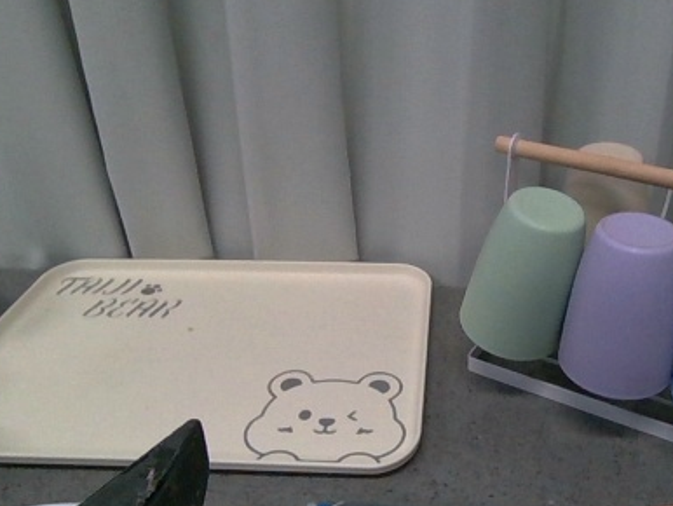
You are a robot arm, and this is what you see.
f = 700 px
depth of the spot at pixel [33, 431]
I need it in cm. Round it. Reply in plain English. The camera sees the spot at pixel [33, 431] at a depth of 54 centimeters.
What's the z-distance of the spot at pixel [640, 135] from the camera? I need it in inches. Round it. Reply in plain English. Along the camera's viewing axis, the spot at pixel [640, 135] is 22 inches out.
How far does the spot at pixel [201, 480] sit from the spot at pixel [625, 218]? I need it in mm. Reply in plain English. The 3D distance between the spot at pixel [625, 218] and the spot at pixel [201, 480] comes to 388 millimeters.
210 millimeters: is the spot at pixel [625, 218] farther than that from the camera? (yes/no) yes
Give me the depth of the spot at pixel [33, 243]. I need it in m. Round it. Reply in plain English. The estimated depth of the spot at pixel [33, 243] from the camera is 0.75 meters.
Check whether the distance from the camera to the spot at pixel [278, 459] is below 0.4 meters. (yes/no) no
